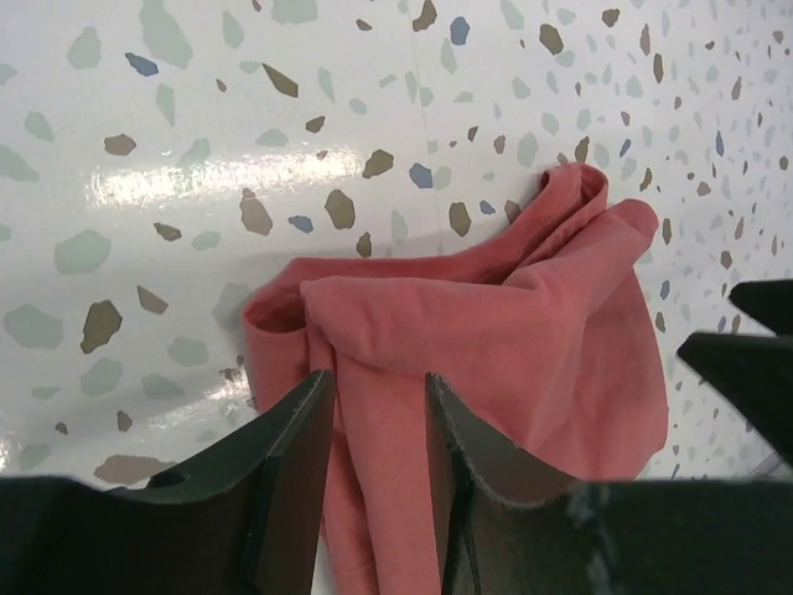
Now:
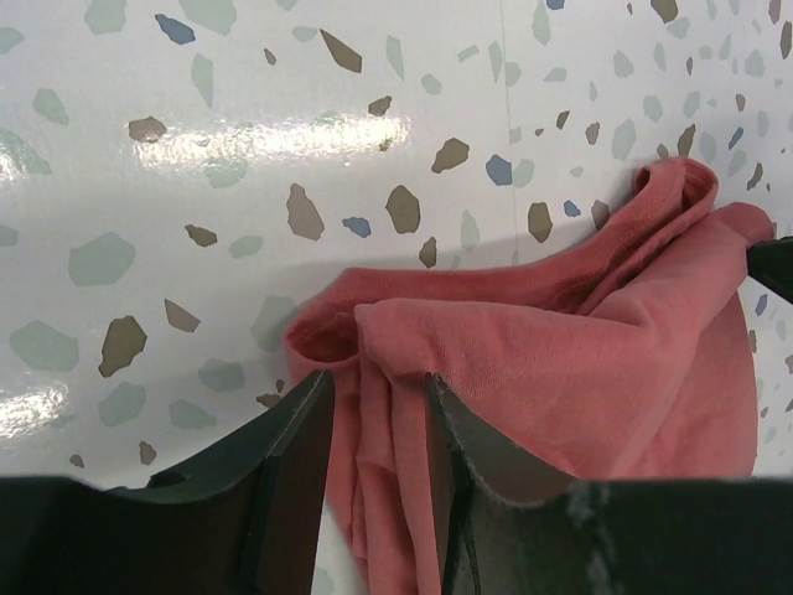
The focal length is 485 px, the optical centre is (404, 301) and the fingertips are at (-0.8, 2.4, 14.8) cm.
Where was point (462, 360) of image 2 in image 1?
[389, 322]
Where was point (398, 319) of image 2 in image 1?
[336, 292]
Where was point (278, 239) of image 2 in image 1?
[233, 235]
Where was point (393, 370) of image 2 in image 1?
[335, 336]
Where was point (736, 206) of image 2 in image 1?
[627, 202]
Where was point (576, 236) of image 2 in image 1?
[492, 230]
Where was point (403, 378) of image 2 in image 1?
[345, 343]
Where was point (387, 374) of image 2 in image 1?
[330, 341]
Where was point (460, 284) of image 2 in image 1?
[392, 271]
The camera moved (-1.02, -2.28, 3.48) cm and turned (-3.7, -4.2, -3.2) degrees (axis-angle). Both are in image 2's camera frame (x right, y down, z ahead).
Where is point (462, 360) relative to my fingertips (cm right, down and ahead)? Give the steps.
Match in image 1: (389, 322)
Lens distortion: small
Without the rotation = (389, 322) rotated by (3.7, 4.2, 3.2) degrees = (424, 291)
Shift in y = 291 - 360 = -69 px
Pixels from centre = 291 - 301 = -10 px
Depth = (focal length × move down - pixels from centre × move ahead) / shift = (485 × (-2.28) - (-10) × 3.48) / (-69) = (-1105.8 - (-34.8)) / (-69) = -1071 / (-69) = 15.5 cm
Right of the camera = (x - centre x) × depth / focal length = (462 - 404) × 15.5 / 485 = 1.9 cm
Down from the camera = (y - centre y) × depth / focal length = (360 - 301) × 15.5 / 485 = 1.9 cm
Offset = (right, down, depth) - fingertips = (1.9, 1.9, 15.5) - (-0.8, 2.4, 14.8) = (2.7, -0.5, 0.7) cm
Would the fingertips close on that exact spot? maybe
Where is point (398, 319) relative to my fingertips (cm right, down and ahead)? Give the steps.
Match in image 1: (336, 292)
Lens distortion: small
Without the rotation = (336, 292) rotated by (3.7, 4.2, 3.2) degrees = (373, 258)
Shift in y = 258 - 319 = -61 px
Pixels from centre = 258 - 301 = -43 px
Depth = (focal length × move down - pixels from centre × move ahead) / shift = (485 × (-2.28) - (-43) × 3.48) / (-61) = (-1105.8 - (-149.64)) / (-61) = -956.16 / (-61) = 15.7 cm
Right of the camera = (x - centre x) × depth / focal length = (398 - 404) × 15.7 / 485 = -0.2 cm
Down from the camera = (y - centre y) × depth / focal length = (319 - 301) × 15.7 / 485 = 0.6 cm
Offset = (right, down, depth) - fingertips = (-0.2, 0.6, 15.7) - (-0.8, 2.4, 14.8) = (0.6, -1.8, 0.9) cm
Would the fingertips close on that exact spot? no
